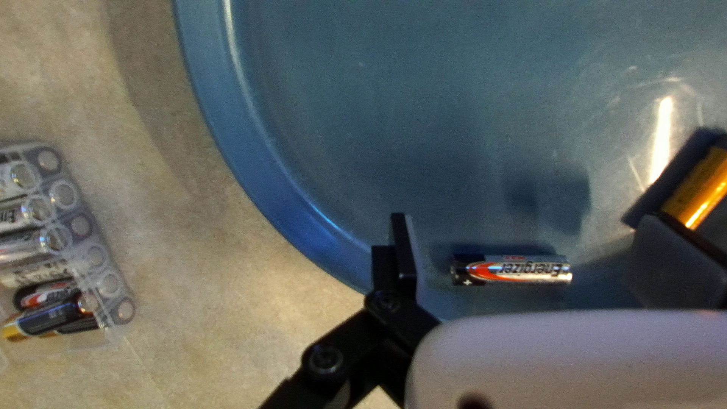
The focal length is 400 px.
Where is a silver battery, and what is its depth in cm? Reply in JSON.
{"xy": [26, 212], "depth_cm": 16.3}
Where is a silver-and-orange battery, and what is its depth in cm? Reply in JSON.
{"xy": [478, 270], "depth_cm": 17.2}
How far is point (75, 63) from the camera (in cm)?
16.9
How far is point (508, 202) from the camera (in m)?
0.173
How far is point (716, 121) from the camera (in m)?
0.155
